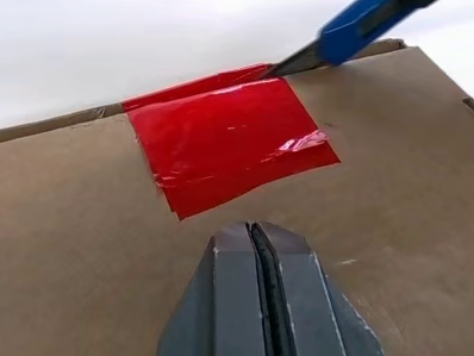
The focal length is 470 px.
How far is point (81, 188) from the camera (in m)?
0.119
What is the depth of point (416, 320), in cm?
9.8
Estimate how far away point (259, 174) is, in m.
0.122
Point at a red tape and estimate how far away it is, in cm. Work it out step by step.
Location: (219, 143)
Endpoints: (149, 162), (303, 106)
Apparent size = sqrt((303 - 149)**2 + (162 - 106)**2) = 164 px
Actual size ~ 4.8 cm
Distance from the camera = focal length * actual size / apparent size = 470 * 4.8 / 164 = 13.8 cm
